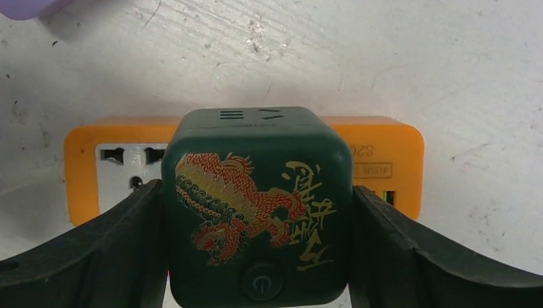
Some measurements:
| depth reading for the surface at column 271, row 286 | 11.9 cm. |
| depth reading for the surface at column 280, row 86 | 20.7 cm. |
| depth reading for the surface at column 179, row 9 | 19.9 cm. |
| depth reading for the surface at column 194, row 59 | 20.4 cm. |
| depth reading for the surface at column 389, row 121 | 19.2 cm. |
